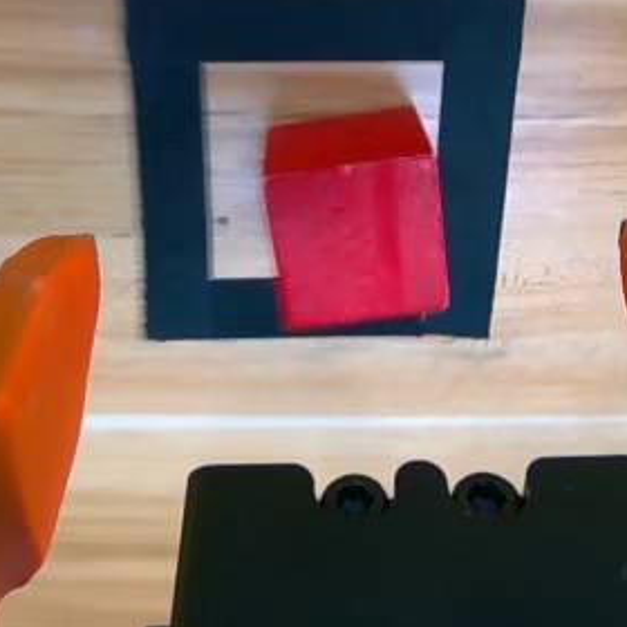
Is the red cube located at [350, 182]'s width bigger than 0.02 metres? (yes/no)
Yes
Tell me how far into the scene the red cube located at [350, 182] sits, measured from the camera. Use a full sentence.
The range from the camera to the red cube located at [350, 182] is 20 centimetres.
